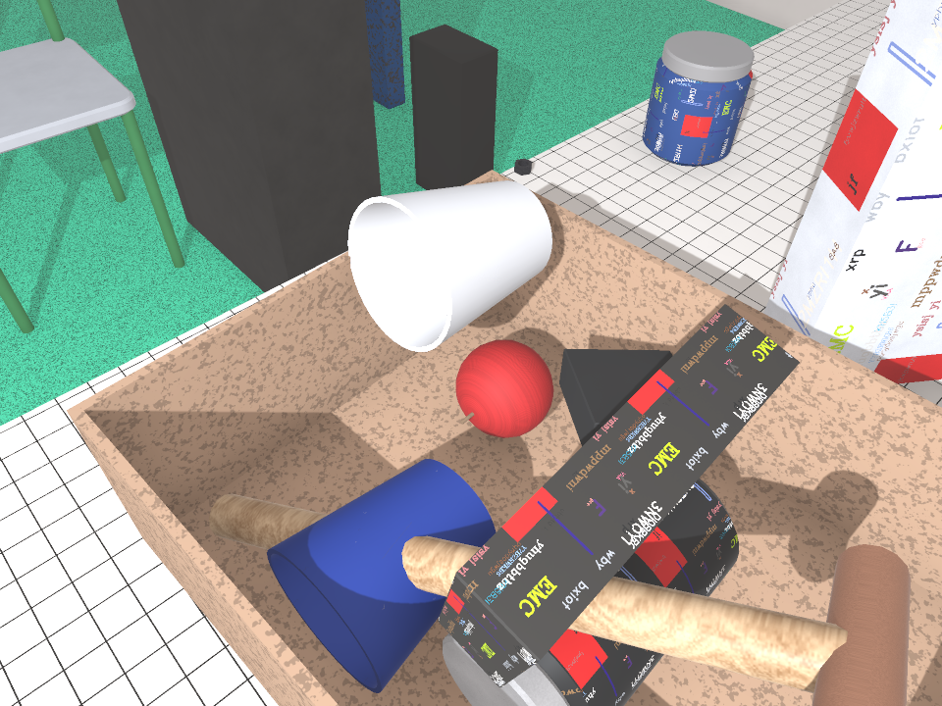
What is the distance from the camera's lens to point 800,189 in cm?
70.8

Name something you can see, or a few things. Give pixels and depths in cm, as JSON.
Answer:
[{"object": "box", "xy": [609, 497], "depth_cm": 25.9}, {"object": "cup", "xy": [469, 248], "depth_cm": 38.8}]

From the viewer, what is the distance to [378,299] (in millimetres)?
446

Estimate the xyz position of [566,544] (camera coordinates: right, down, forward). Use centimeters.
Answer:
(3.2, 6.5, 24.9)

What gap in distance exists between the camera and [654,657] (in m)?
0.339

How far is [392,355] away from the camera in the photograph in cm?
52.1

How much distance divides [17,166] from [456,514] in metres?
2.394

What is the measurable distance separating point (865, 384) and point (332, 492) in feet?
1.014

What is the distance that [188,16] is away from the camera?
1372mm

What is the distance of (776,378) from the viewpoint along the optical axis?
0.291 meters

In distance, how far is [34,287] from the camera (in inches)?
72.51

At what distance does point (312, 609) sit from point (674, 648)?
0.201 metres

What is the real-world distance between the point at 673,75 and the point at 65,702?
0.664m

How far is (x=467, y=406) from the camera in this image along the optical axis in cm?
46.4

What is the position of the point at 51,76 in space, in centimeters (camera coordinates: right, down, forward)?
(-93.8, -61.8, 164.4)

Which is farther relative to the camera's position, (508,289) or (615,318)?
(615,318)

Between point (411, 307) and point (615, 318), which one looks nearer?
point (411, 307)

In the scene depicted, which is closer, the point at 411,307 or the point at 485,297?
the point at 485,297
